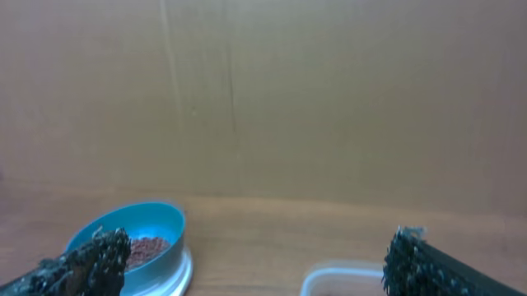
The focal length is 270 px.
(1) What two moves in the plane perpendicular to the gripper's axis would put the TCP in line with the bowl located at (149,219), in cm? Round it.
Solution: left by 20 centimeters, then down by 25 centimeters
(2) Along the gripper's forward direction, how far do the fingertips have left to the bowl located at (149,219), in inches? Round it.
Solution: about 12 inches
